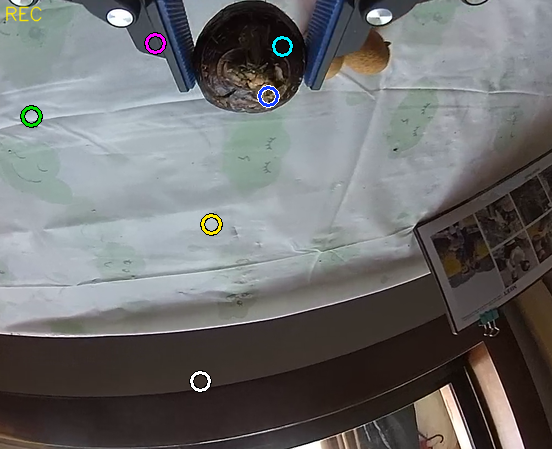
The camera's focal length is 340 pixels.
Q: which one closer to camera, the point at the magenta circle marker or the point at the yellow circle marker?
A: point at the magenta circle marker
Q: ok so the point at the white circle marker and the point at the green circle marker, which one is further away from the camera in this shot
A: point at the white circle marker
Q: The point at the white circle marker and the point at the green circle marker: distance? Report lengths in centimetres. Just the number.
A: 60
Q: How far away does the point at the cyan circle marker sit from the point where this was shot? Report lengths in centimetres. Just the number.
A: 9
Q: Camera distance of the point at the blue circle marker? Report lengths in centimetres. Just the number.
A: 10
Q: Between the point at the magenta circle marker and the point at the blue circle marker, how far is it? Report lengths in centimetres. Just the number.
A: 4
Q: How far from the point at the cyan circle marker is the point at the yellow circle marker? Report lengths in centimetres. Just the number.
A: 19
